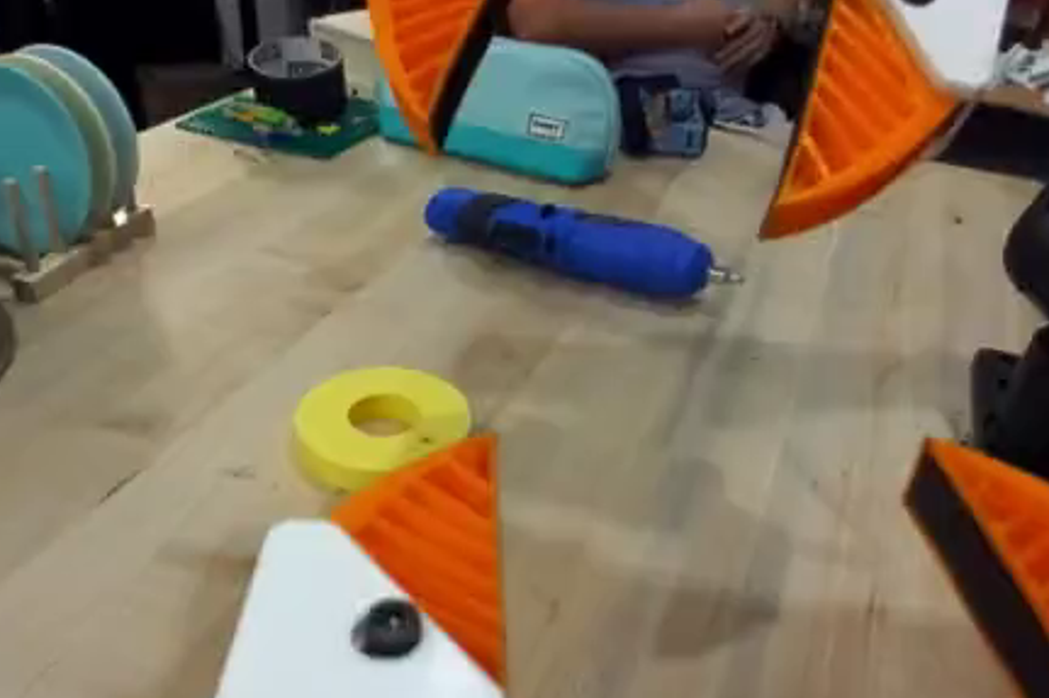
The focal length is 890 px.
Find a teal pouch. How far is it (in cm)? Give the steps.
Location: (543, 105)
Endpoints: (524, 170), (559, 46)
Size in the image = sqrt((559 - 524)**2 + (170 - 46)**2) = 129 px
Real size ~ 10.5 cm
Depth = focal length * real size / size in the image = 890 * 10.5 / 129 = 72.4 cm
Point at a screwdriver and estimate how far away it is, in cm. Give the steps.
Location: (565, 239)
Endpoints: (424, 218), (735, 277)
Size in the image = sqrt((735 - 424)**2 + (277 - 218)**2) = 317 px
Real size ~ 22.7 cm
Depth = focal length * real size / size in the image = 890 * 22.7 / 317 = 63.7 cm
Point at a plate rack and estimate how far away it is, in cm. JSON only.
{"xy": [54, 273], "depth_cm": 56.1}
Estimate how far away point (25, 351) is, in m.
0.508
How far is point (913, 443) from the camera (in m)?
0.487
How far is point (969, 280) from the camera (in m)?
0.657
